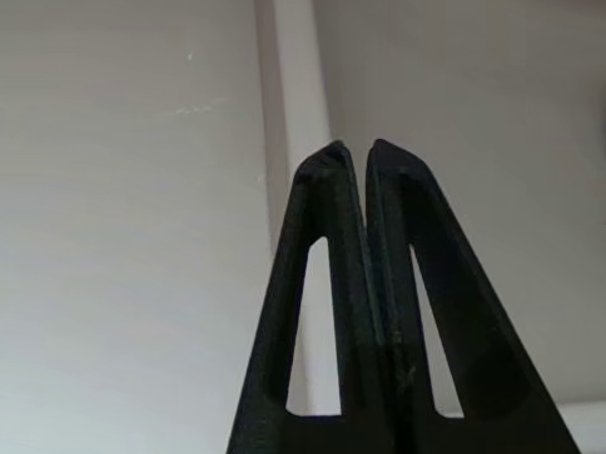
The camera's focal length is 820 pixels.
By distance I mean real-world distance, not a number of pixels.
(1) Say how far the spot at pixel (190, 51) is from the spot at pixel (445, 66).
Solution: 0.147 m.
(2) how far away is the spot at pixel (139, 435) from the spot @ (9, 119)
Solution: 0.157 m.
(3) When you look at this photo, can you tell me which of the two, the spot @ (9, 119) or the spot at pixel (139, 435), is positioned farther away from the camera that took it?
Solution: The spot @ (9, 119).
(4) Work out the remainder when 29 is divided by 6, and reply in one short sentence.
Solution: The remainder is 5.
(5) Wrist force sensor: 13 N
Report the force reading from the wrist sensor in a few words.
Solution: 13 N of force
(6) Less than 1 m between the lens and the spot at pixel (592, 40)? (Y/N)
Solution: Y.
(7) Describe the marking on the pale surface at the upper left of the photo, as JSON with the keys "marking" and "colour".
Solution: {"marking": "a few small faint scuffs or specks", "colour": "white"}
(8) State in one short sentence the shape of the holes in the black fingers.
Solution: The holes are tall and narrow, tapering towards the top.
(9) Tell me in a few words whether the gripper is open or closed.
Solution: Closed or nearly closed
